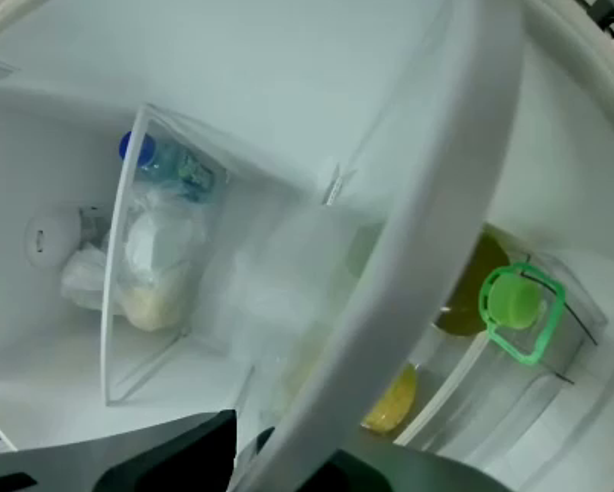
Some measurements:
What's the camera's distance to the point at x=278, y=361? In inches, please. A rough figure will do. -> 19
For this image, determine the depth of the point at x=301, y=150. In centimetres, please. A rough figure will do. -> 22
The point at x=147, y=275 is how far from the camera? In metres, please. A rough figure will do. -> 0.28
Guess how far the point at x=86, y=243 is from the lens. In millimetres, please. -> 291
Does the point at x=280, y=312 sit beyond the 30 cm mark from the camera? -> Yes
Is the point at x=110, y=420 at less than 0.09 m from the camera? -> No
